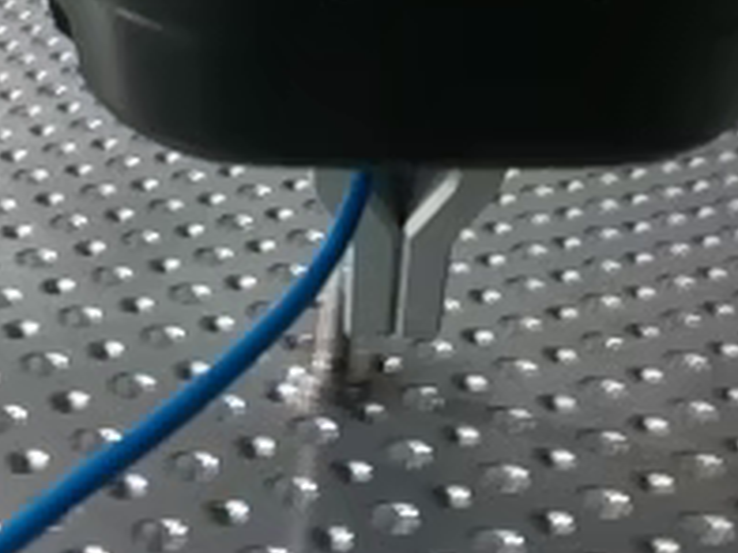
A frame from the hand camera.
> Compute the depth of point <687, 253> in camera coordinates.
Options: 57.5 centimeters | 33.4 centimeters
33.4 centimeters
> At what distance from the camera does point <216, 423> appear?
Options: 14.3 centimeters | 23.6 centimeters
23.6 centimeters
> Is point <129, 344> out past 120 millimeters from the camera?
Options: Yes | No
Yes
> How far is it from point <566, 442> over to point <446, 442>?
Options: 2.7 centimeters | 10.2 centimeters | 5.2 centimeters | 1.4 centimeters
2.7 centimeters
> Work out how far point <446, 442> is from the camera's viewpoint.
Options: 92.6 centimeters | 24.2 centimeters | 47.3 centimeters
24.2 centimeters
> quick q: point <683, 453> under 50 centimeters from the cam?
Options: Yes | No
Yes
